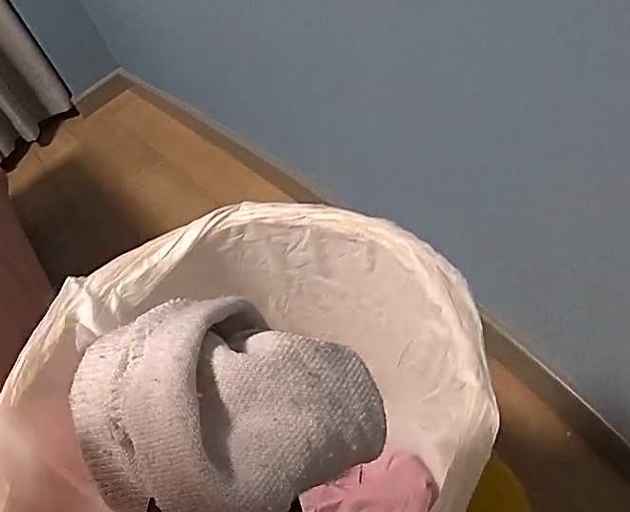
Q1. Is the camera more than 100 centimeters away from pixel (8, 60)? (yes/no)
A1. Yes.

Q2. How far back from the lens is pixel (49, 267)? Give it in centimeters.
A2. 127 centimeters.

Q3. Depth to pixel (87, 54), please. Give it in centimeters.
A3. 166 centimeters.

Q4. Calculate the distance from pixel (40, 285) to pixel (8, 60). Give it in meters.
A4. 1.14 meters.

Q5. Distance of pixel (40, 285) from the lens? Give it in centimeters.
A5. 77 centimeters.

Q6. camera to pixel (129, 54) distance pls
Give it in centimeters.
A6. 152 centimeters.

